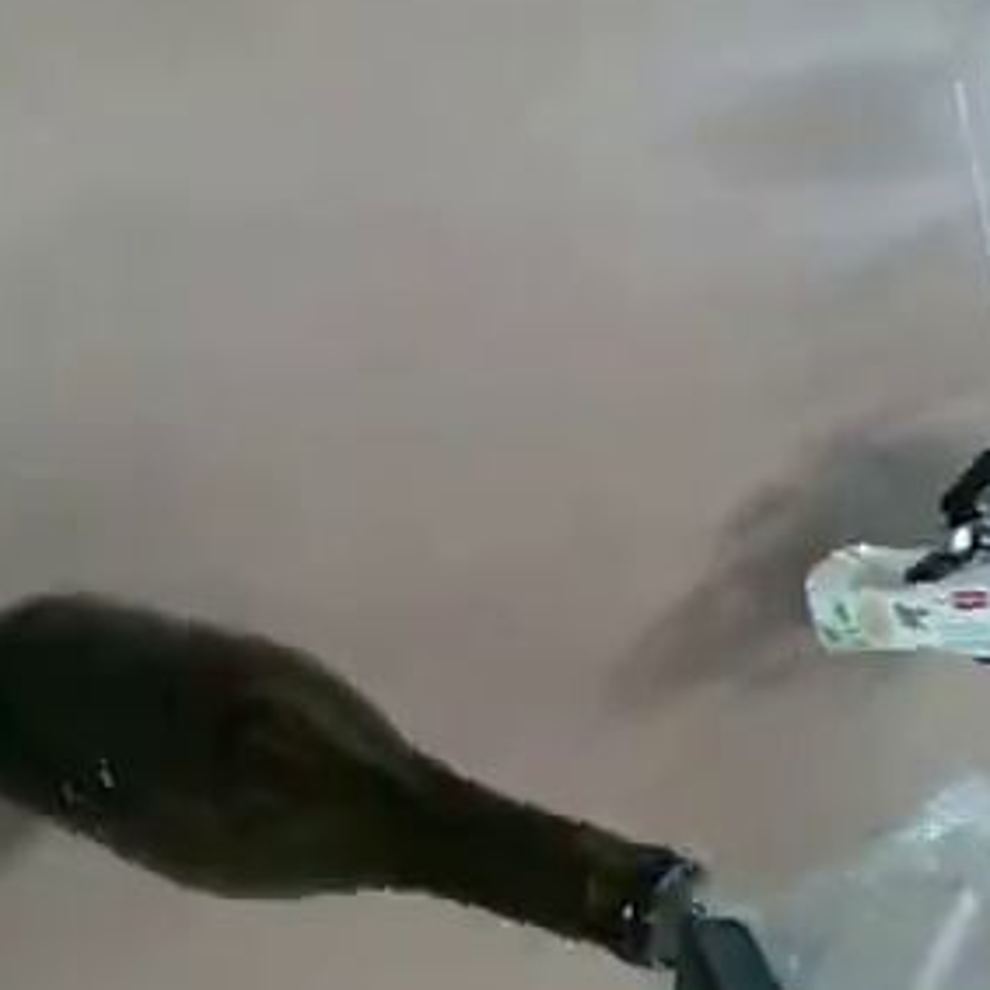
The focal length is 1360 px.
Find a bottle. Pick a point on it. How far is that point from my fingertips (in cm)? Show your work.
Where the fingertips would meet: pixel (290, 939), depth ≈ 15.6 cm
Bottle: pixel (197, 750), depth ≈ 42.7 cm
Ahead = object depth - fingertip depth = 42.7 - 15.6 = 27.1 cm
Right of the fingertips ≈ -4.4 cm
Down from the fingertips ≈ 2.8 cm
Distance = √(ahead² + right² + down²) = √(27.1² + (-4.4)² + 2.8²) = 27.6 cm
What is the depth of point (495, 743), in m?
0.72
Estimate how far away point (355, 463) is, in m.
0.64
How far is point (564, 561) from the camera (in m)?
0.75
